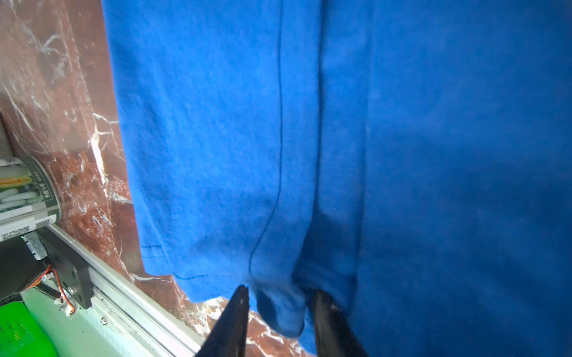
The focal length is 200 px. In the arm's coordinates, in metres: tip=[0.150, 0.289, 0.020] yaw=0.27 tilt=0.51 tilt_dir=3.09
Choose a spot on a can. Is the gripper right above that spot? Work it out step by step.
Can: at (42, 210)
Spot straight below the gripper: (277, 293)
Gap right in the picture: about -0.264 m
Gap up in the picture: about -0.013 m, ignoring height (the point only appears above the landing spot because of the viewpoint)
Picture right, in the arm's axes = (cos(yaw), sin(yaw)) = (cos(0.27), sin(0.27)) = (0.964, 0.267)
Picture up, in the arm's axes = (-sin(yaw), cos(yaw)) = (-0.267, 0.964)
Move = gap right * picture right + gap up * picture up = -0.264 * (0.964, 0.267) + (-0.013) * (-0.267, 0.964) = (-0.251, -0.083) m
Goal = tip + move = (0.150, 0.289) + (-0.251, -0.083) = (-0.101, 0.206) m
Distance to move = sqrt((-0.251)^2 + (-0.083)^2) = 0.264 m
Lined up (within 0.02 m)? 0.264 >= 0.02, so no
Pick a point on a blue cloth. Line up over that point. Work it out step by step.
Blue cloth: at (348, 148)
Spot straight below the gripper: (277, 293)
Gap right in the picture: about 0.024 m
Gap up in the picture: about 0.066 m
Picture right, in the arm's axes = (cos(yaw), sin(yaw)) = (cos(0.27), sin(0.27)) = (0.964, 0.267)
Picture up, in the arm's axes = (-sin(yaw), cos(yaw)) = (-0.267, 0.964)
Move = gap right * picture right + gap up * picture up = 0.024 * (0.964, 0.267) + 0.066 * (-0.267, 0.964) = (0.006, 0.070) m
Goal = tip + move = (0.150, 0.289) + (0.006, 0.070) = (0.156, 0.359) m
Distance to move = sqrt(0.006^2 + 0.070^2) = 0.070 m
Lined up before moving (within 0.02 m)? 0.070 >= 0.02, so no
